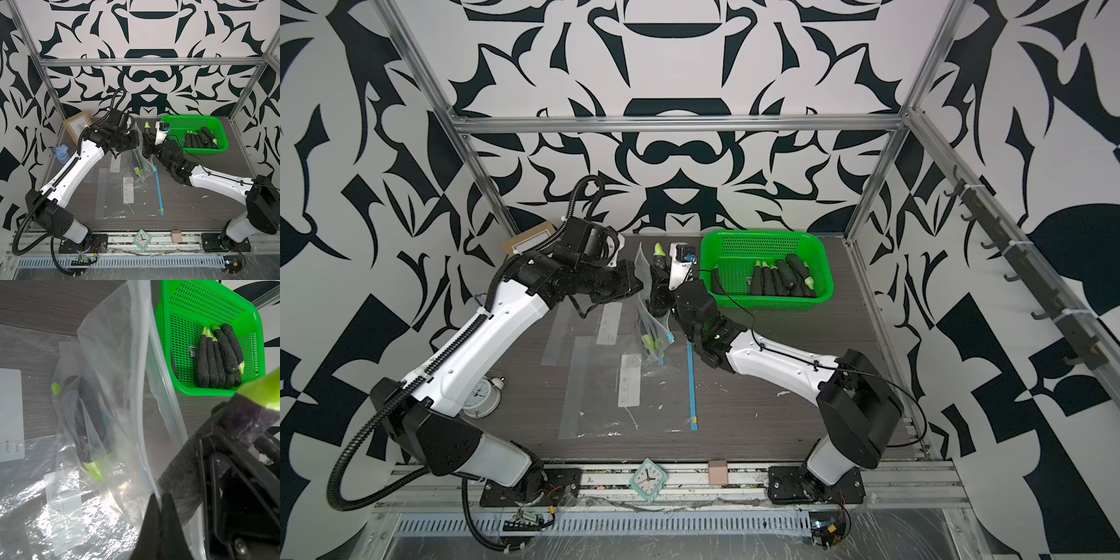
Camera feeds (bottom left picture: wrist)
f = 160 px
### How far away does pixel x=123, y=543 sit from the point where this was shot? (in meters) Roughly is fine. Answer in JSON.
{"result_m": 0.35}

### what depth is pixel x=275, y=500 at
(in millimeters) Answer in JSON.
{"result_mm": 70}

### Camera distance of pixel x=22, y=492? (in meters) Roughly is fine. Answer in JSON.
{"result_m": 0.29}

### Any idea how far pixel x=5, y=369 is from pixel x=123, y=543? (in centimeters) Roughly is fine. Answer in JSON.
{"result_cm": 38}

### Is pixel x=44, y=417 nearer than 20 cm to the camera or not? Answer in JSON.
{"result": false}

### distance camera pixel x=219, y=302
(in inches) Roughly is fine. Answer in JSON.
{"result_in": 15}

